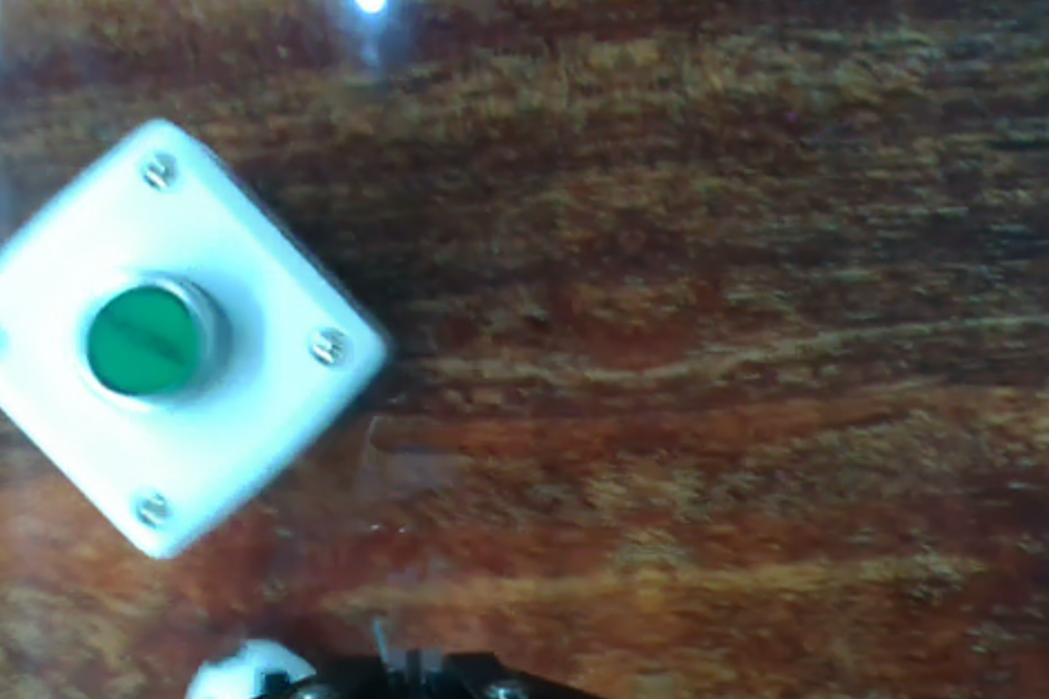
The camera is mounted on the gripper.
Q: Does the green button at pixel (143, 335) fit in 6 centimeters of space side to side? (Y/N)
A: Y.
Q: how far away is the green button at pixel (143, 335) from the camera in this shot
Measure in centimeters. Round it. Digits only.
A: 20
